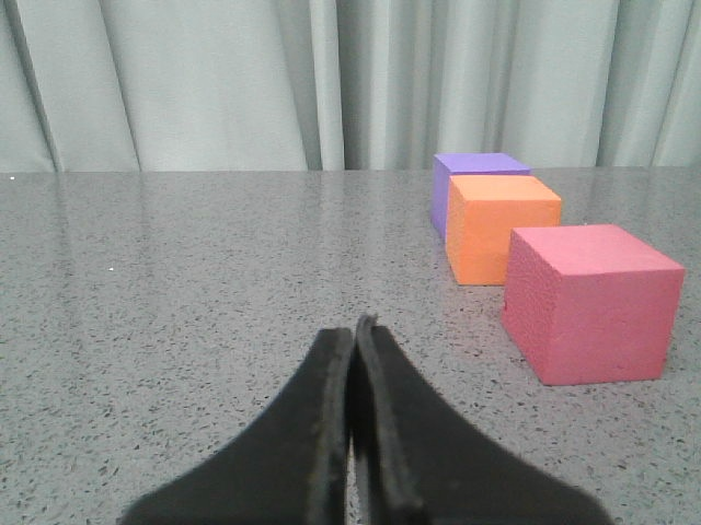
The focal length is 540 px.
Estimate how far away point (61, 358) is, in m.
0.283
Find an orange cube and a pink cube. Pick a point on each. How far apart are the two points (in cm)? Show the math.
Orange cube: pixel (487, 205), depth ≈ 33.6 cm
Pink cube: pixel (593, 294), depth ≈ 23.8 cm
Gap across the image ≈ 5.0 cm
Depth gap = 33.6 - 23.8 = 9.8 cm
Straight-line distance = sqrt(gap across the image^2 + depth gap^2) = sqrt(5.0^2 + 9.8^2) = 11.0 cm
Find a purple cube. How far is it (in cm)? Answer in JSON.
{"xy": [449, 164], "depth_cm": 42.5}
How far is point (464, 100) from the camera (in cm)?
62.8
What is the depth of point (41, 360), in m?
0.281
